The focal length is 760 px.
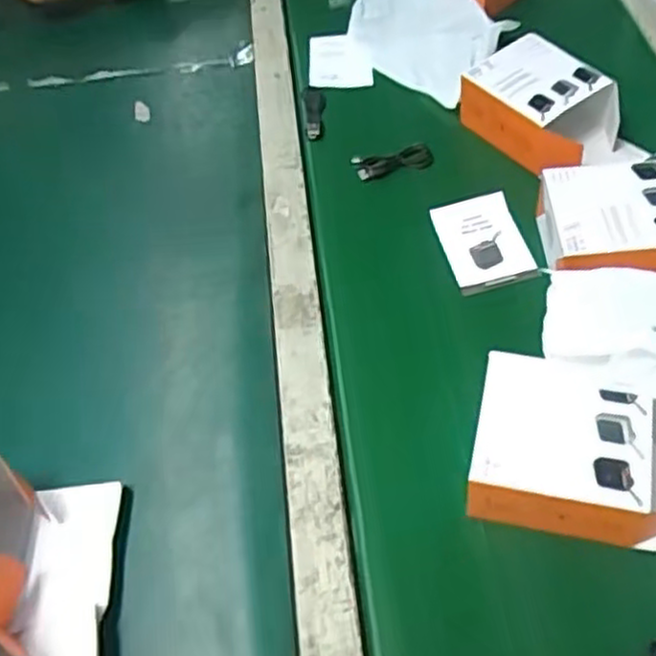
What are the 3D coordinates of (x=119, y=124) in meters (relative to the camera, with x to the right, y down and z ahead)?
(-0.231, -0.227, 0.845)

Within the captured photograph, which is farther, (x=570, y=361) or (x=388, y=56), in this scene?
(x=388, y=56)

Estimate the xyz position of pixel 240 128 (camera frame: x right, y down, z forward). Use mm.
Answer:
(-94, -216, 813)

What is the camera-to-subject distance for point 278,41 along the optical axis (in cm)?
88.3

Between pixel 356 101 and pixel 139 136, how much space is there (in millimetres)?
244

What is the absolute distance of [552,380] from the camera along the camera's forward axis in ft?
1.694

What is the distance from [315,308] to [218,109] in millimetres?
293

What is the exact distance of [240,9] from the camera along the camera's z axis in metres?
0.930

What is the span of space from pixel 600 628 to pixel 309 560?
19.5cm

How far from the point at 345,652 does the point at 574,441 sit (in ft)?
0.645

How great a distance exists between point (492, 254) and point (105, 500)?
1.223 ft

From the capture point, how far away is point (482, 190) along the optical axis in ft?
2.326

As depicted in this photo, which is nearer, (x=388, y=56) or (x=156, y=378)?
(x=156, y=378)

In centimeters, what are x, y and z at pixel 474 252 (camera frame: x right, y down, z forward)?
(13.3, -6.9, 67.7)

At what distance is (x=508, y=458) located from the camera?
49.2 cm

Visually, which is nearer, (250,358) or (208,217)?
(250,358)

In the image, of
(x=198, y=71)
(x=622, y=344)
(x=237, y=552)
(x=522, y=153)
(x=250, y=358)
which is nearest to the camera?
(x=622, y=344)

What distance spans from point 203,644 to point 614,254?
400 mm

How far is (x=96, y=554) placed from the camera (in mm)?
559

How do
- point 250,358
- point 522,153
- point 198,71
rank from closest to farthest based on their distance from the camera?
1. point 250,358
2. point 522,153
3. point 198,71

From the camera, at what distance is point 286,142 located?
0.784 meters

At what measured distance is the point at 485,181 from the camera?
712 mm

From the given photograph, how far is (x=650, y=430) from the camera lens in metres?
0.491
